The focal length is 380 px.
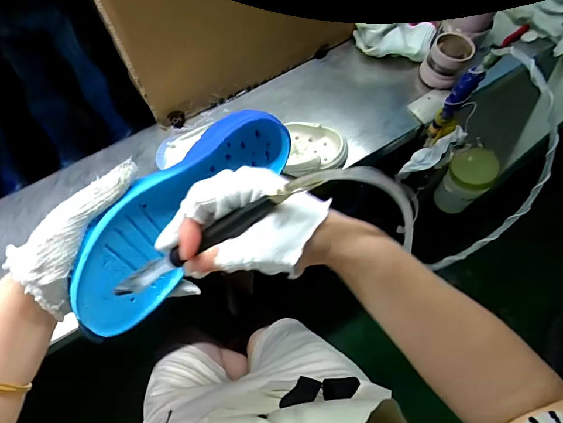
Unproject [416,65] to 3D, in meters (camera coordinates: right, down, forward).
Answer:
(0.245, -0.264, 0.690)

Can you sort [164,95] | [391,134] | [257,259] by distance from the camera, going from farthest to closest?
[391,134] > [164,95] > [257,259]

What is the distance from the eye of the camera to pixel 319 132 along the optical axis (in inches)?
23.20

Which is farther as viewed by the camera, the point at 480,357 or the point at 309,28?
the point at 309,28

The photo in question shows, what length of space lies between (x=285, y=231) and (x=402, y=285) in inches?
3.49

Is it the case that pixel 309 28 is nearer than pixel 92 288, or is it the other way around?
pixel 92 288

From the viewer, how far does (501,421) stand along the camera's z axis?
265 millimetres

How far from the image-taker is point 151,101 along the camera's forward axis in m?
0.562

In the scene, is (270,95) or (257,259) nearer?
(257,259)

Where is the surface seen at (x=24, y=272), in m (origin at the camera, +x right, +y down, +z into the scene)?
(-0.187, 0.044, 0.276)

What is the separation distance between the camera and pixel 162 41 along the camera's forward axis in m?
0.510

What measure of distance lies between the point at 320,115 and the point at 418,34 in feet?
0.771

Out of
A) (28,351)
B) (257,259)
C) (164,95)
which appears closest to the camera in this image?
(257,259)

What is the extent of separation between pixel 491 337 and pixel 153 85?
1.675ft

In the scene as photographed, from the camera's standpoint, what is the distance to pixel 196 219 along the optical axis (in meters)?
0.261

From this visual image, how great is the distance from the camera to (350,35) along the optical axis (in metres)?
0.704

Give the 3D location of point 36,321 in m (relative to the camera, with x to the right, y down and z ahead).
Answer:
(-0.187, 0.084, 0.290)

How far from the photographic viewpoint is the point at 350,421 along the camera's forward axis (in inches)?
10.41

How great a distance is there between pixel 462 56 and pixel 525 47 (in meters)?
0.203

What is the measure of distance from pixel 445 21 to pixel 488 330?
1.941 feet

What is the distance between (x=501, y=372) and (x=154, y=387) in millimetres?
564

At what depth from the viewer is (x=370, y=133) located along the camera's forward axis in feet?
2.082

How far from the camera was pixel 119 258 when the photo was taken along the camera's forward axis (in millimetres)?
320
